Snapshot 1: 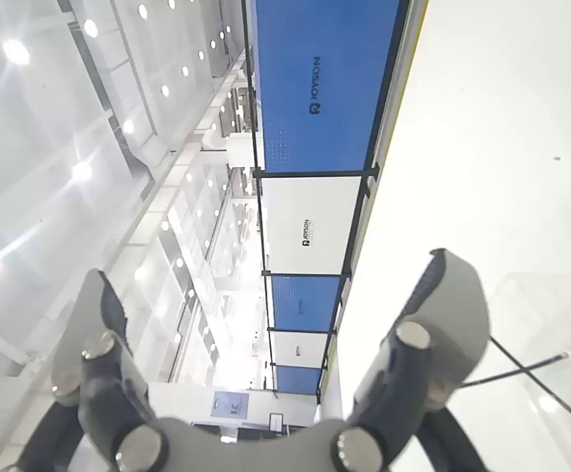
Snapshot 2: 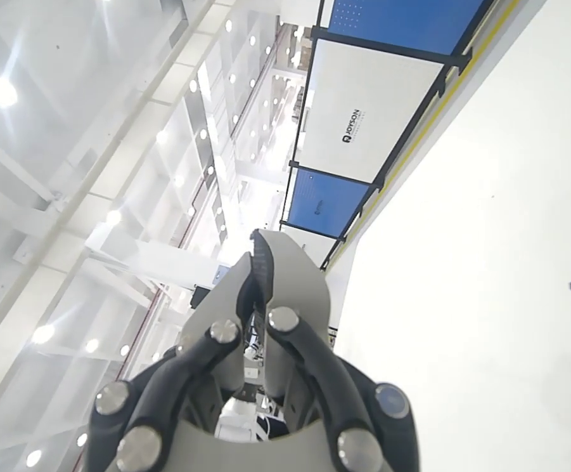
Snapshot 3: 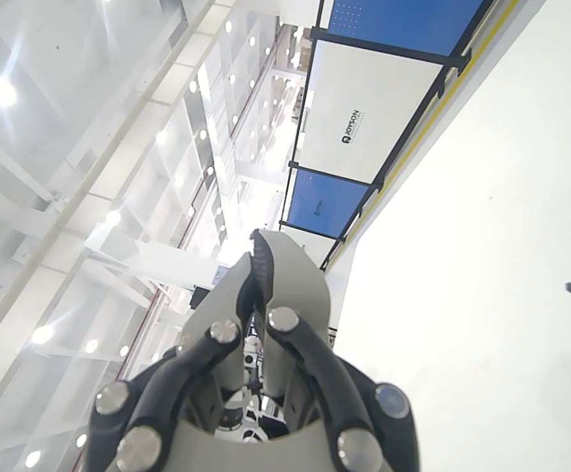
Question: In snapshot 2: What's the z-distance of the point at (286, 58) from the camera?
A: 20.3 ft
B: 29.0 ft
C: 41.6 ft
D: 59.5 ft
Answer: B: 29.0 ft

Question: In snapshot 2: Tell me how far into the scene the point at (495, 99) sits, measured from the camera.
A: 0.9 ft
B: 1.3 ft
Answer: B: 1.3 ft

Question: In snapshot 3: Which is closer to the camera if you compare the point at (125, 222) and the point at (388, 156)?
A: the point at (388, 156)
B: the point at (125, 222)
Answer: A: the point at (388, 156)

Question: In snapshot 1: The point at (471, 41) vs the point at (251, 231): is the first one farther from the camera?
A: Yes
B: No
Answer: B: No

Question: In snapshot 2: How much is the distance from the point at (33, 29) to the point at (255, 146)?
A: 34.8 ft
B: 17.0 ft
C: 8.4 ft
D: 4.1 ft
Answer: B: 17.0 ft

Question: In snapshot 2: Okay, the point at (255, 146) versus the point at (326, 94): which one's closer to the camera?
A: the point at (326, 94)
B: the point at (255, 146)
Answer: A: the point at (326, 94)

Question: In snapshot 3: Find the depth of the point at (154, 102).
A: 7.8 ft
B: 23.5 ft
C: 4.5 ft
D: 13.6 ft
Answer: B: 23.5 ft

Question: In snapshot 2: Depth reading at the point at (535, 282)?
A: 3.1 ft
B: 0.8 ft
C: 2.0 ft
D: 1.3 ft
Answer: B: 0.8 ft

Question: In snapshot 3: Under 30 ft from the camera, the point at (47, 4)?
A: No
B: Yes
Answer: B: Yes

